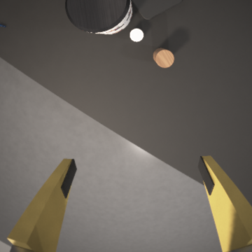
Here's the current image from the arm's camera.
- How should I move — left/right, up/down — so the gripper aims at the can near (99,14)? Give it in cm.
- left 3.9 centimeters / up 10.7 centimeters
- Estimate depth: the can near (99,14). Give it in cm.
- around 16.7 centimeters
- I'm the arm. In my wrist camera, how far is the cylinder near (163,58) above or below where I'm pointing? Give it in cm.
- up 5.1 centimeters
- How far must I translate sideways so my jaws align with the cylinder near (163,58)? Give it in cm.
- right 4.1 centimeters
